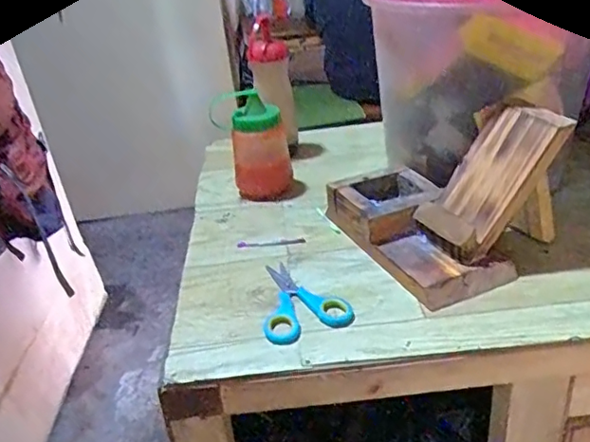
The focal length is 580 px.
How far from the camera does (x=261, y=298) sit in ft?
1.82

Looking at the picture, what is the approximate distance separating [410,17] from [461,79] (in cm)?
8.3

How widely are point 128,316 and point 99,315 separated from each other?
132mm

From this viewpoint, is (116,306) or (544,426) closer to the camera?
(544,426)

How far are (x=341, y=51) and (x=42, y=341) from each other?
5.844 ft

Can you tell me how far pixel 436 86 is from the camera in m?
0.63

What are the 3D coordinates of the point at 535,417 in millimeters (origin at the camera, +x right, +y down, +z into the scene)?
(210, 172, 507)

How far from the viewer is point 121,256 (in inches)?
106.09

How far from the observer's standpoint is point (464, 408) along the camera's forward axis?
0.72 m

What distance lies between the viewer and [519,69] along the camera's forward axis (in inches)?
22.94

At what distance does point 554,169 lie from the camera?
0.70 meters

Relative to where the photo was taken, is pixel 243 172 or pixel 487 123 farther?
pixel 243 172

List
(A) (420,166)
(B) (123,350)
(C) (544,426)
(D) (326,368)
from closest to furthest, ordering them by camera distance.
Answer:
(D) (326,368) < (C) (544,426) < (A) (420,166) < (B) (123,350)

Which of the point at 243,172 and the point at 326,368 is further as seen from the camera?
the point at 243,172

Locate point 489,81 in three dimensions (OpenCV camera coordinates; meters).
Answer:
(0.199, -0.143, 0.595)

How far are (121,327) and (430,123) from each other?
192.9cm

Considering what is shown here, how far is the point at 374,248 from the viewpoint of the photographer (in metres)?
0.60

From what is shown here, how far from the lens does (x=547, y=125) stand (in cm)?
52.6

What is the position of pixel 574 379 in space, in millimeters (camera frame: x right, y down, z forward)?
(235, 134, 489)

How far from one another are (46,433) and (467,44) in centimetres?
173.2

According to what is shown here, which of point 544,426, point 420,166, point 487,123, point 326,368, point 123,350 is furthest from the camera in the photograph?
point 123,350

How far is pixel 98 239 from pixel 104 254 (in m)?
0.08

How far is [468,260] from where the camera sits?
1.773 ft
